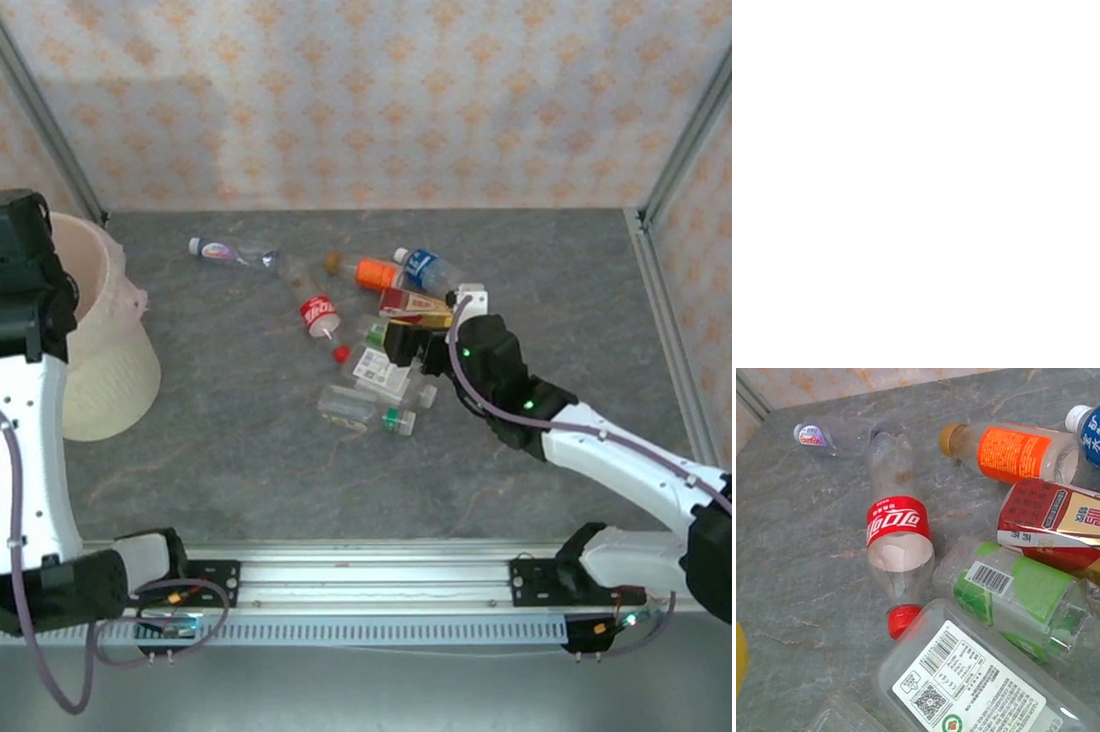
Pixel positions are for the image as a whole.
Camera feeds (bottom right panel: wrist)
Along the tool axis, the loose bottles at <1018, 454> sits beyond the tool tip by 24.8 centimeters.
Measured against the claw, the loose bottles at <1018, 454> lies right.
